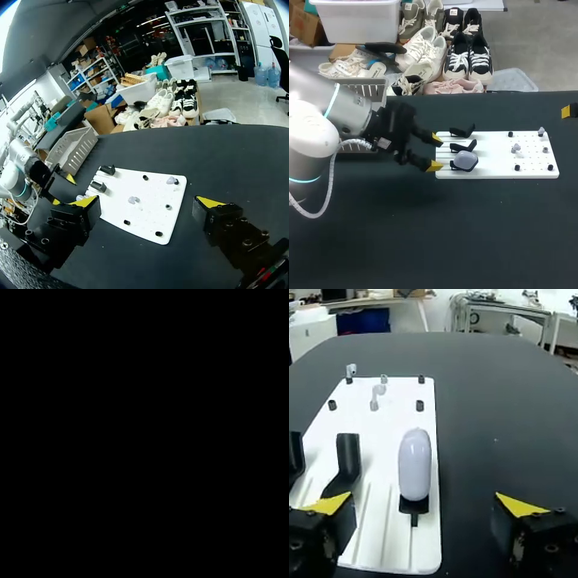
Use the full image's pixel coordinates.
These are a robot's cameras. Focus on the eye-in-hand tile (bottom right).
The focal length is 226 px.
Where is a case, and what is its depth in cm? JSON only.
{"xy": [413, 462], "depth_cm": 14.6}
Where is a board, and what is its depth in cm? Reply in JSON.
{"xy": [380, 465], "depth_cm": 21.0}
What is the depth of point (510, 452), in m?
0.238
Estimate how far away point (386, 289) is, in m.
2.264
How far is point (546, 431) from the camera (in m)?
0.270
